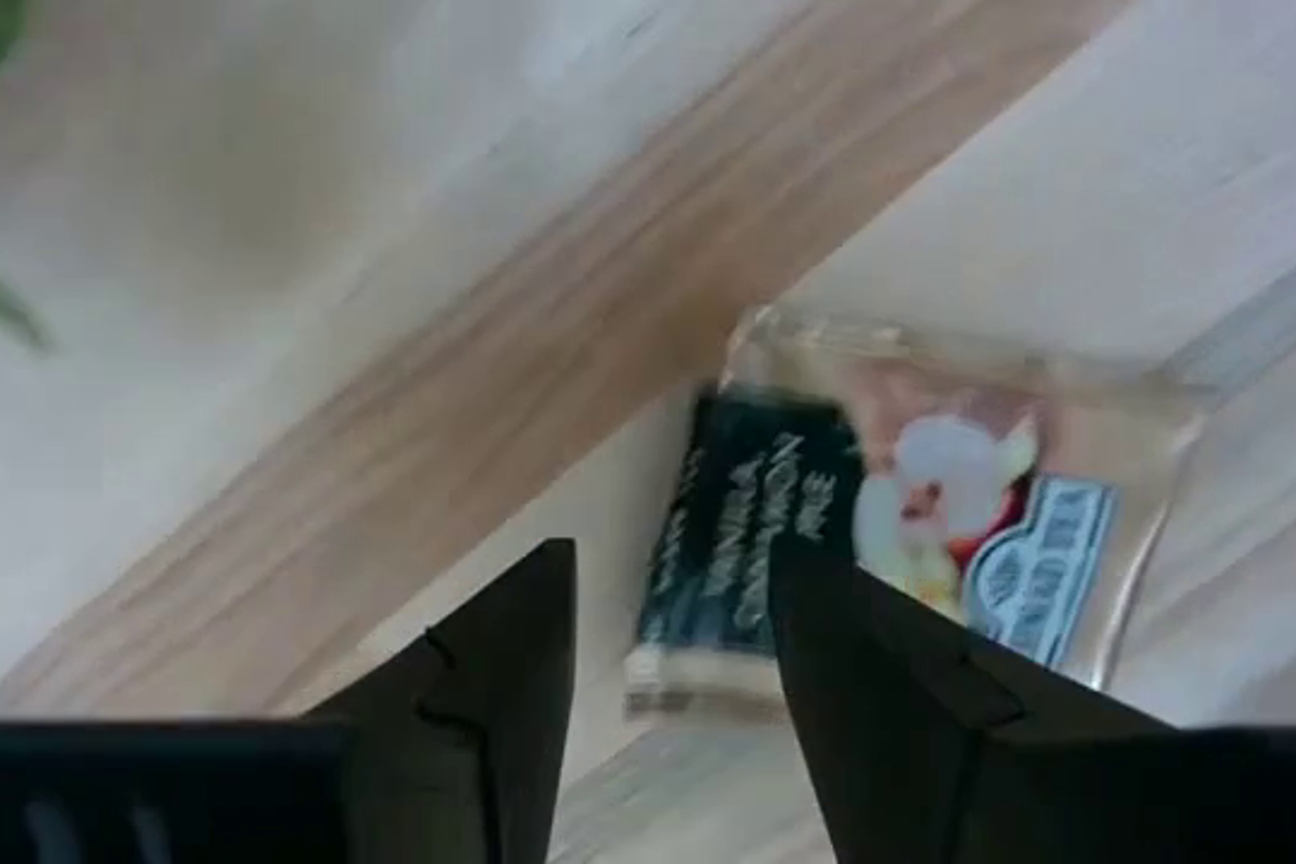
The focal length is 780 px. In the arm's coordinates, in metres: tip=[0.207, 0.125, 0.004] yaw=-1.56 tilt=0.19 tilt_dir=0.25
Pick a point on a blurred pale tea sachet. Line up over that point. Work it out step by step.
Blurred pale tea sachet: at (927, 519)
Where the gripper would land: (676, 549)
Gap right in the image ≈ 0.038 m
Gap up in the image ≈ 0.005 m
Image right, in the arm's axes = (cos(yaw), sin(yaw)) = (cos(-1.56), sin(-1.56)) = (0.011, -1.000)
Image up, in the arm's axes = (-sin(yaw), cos(yaw)) = (1.000, 0.011)
Move = gap right · image right + gap up · image up = 0.038 · (0.011, -1.000) + 0.005 · (1.000, 0.011) = (0.005, -0.038) m
Target = tip + move = (0.207, 0.125) + (0.005, -0.038) = (0.212, 0.087) m
Length of the move = √(0.005² + (-0.038)²) = 0.038 m
Lined up before the move (within 0.02 m)? 0.038 ≥ 0.02, so no
